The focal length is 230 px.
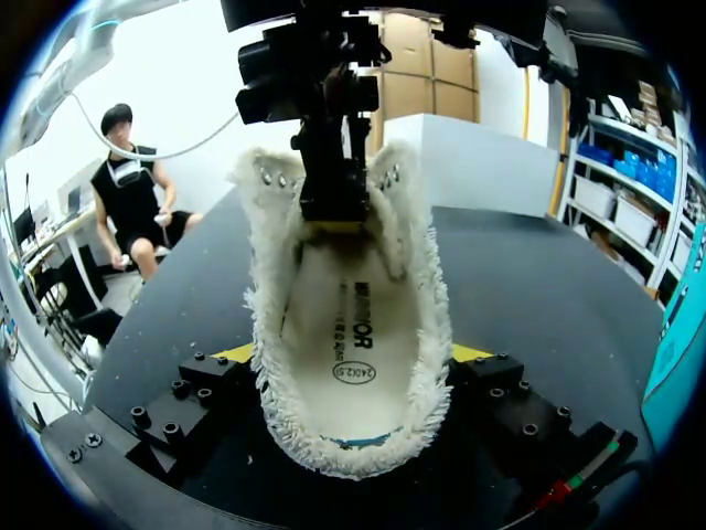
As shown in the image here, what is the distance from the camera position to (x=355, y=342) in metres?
0.099

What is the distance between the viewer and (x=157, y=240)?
0.982m

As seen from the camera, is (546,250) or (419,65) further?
(419,65)

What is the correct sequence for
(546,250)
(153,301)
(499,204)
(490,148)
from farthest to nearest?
1. (499,204)
2. (490,148)
3. (546,250)
4. (153,301)

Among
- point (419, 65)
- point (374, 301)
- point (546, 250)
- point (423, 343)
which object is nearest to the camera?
point (423, 343)

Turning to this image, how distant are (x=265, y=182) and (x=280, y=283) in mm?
54

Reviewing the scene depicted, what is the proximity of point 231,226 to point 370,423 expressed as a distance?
0.949ft

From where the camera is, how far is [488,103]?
45.75 inches

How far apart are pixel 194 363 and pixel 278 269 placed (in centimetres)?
5.4

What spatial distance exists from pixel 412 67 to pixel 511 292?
1553 mm

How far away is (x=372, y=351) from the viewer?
0.095m

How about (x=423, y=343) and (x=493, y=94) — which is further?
(x=493, y=94)

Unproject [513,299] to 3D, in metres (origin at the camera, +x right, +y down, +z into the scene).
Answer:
(0.131, 0.031, 0.157)

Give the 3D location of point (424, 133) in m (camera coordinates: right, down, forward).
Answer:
(0.101, -0.184, 0.287)

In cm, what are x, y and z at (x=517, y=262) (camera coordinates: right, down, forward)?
(17.6, 0.0, 20.6)

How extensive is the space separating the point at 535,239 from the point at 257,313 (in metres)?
0.351

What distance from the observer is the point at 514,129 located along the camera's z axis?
1.044 metres

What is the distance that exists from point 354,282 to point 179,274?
0.178 metres

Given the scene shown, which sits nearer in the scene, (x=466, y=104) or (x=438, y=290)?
(x=438, y=290)

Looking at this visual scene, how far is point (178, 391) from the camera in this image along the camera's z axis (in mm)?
53

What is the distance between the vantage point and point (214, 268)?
0.630 ft

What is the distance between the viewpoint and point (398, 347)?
9.6 centimetres

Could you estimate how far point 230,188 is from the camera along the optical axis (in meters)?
1.405
